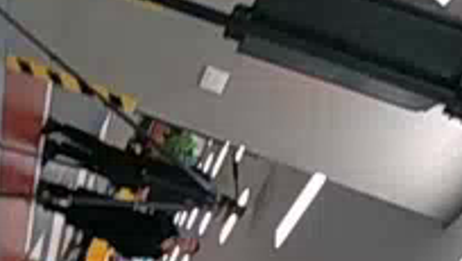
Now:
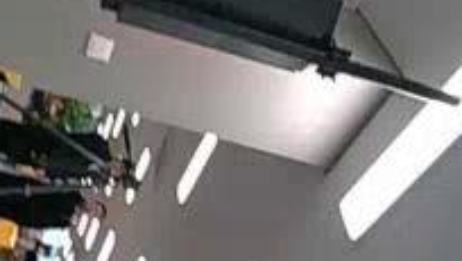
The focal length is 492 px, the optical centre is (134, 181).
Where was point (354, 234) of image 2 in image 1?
out of view
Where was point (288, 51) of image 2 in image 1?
[414, 88]
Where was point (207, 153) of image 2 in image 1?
[312, 194]
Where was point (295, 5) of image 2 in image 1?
[425, 42]
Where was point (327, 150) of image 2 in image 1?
[448, 202]
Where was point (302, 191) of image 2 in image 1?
[415, 245]
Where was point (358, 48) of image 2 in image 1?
out of view
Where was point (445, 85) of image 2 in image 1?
out of view
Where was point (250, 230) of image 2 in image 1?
out of view
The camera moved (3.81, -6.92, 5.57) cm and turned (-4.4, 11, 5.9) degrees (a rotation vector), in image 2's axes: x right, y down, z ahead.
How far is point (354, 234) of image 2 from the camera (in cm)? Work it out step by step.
In image 1: out of view, so can't triangulate
Estimated depth ~ 260.7 cm
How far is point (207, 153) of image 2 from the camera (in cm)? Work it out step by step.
In image 1: (312, 194)
Lens distortion: small
With the camera's turn undone = (312, 194) rotated by (4.4, -11, -5.9) degrees = (210, 144)
Parallax in y = 144 - 153 = -9 px, too small to triangulate
Estimated depth ~ 515.3 cm
